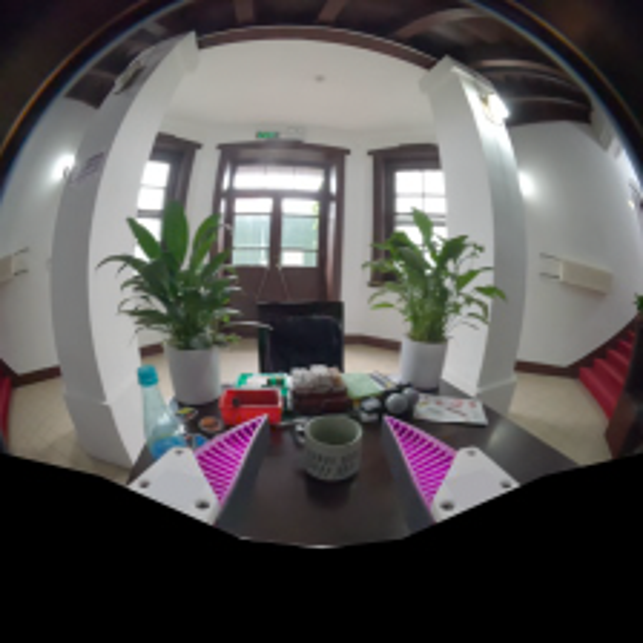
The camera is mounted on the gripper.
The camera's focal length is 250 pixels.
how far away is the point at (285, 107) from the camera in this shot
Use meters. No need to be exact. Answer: Roughly 2.25 m.
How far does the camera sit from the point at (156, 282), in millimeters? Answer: Roughly 469 mm.
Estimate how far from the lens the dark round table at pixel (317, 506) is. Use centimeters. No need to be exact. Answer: Roughly 31 cm.
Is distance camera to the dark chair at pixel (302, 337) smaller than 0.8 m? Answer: No.
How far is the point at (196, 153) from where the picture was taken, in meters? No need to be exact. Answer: Roughly 2.59 m.
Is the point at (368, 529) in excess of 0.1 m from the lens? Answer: Yes.
